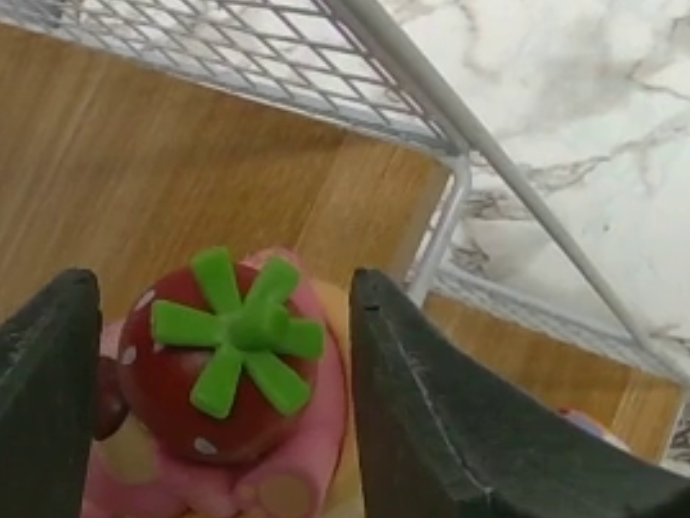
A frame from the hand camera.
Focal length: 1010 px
Question: quick q: point (386,224) farther from cam than point (545,285)?
Answer: No

Question: Let me know whether point (278,234) is farther from the camera than 100 mm.
Answer: Yes

Question: Could you check if point (250,203) is closer to the camera than 300 mm?
Answer: Yes

Question: What distance is point (109,365) from the camera at, in mm? Roughly is fine.
Answer: About 159 mm

Question: How far off is point (386,224) from point (250,203), in mm? Roughly is fine.
Answer: About 33 mm

Question: If I'm looking through this camera, how far away is point (391,216), in mm? Roughly is fine.
Answer: About 202 mm

Question: Find the distance between point (109,365) and point (391,216). (Unit: mm) Roughly is fine.
Answer: About 68 mm

